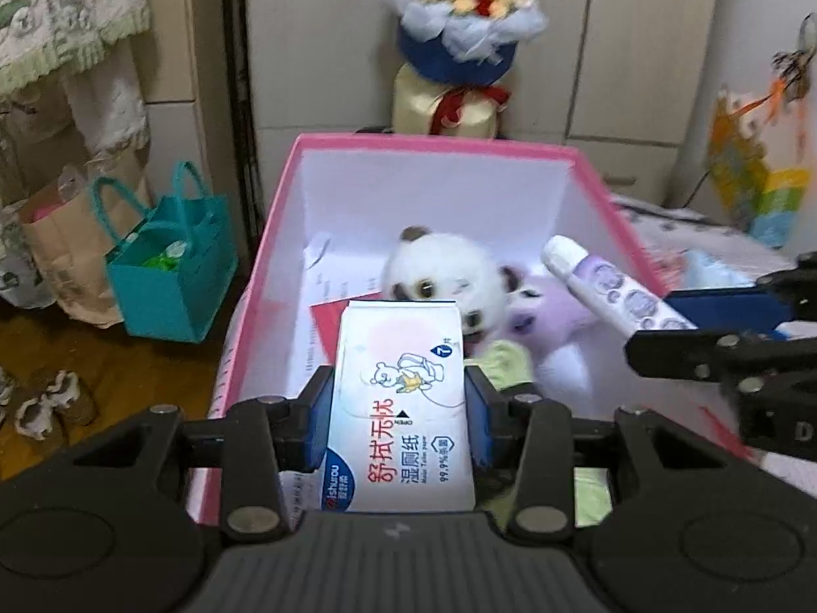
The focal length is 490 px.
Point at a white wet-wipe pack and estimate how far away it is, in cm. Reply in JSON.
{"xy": [397, 446], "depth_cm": 12.9}
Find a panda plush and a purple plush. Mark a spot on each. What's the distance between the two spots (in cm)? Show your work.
Panda plush: pixel (430, 267), depth ≈ 26.6 cm
Purple plush: pixel (544, 315), depth ≈ 30.2 cm
Gap across the image ≈ 8.2 cm
Depth gap = 30.2 − 26.6 = 3.6 cm
Straight-line distance = √(gap across the image² + depth gap²) = √(8.2² + 3.6²) = 9.0 cm
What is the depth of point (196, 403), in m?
1.041
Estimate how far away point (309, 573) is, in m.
0.049
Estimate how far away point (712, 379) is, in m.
0.131
